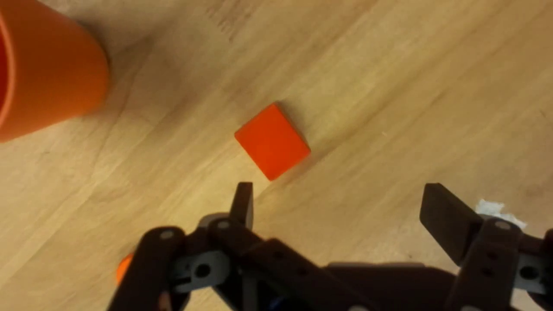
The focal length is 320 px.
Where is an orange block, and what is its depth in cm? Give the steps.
Position in the image: (273, 141)
Edge pixels: (253, 117), (292, 167)
Size in pixels = √((292 - 253)² + (167 - 117)²) = 63 px
True size ≈ 3.3 cm
Depth = focal length · true size / size in pixels = 320 · 3.3 / 63 = 16.8 cm
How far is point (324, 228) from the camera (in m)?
0.210
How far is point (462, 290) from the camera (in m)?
0.075
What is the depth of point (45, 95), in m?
0.130
